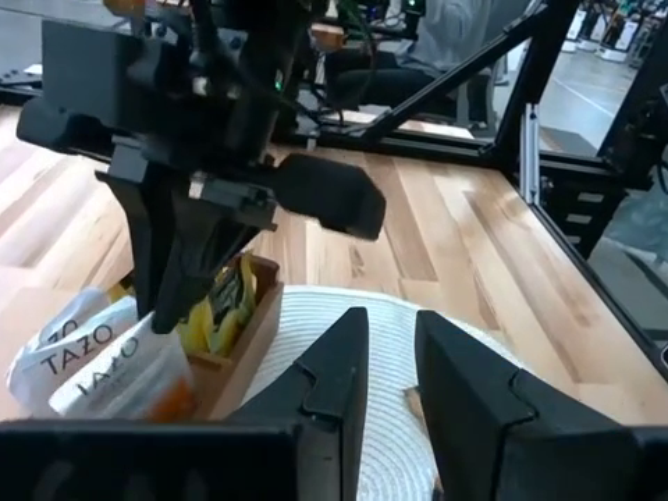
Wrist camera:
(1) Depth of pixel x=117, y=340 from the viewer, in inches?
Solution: 9.3 in.
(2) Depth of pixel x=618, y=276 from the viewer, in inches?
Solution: 90.0 in.
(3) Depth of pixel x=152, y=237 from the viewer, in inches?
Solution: 9.1 in.
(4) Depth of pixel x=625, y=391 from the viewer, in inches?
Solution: 14.2 in.
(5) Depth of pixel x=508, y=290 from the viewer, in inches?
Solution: 18.0 in.
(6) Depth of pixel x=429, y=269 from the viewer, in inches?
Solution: 18.4 in.
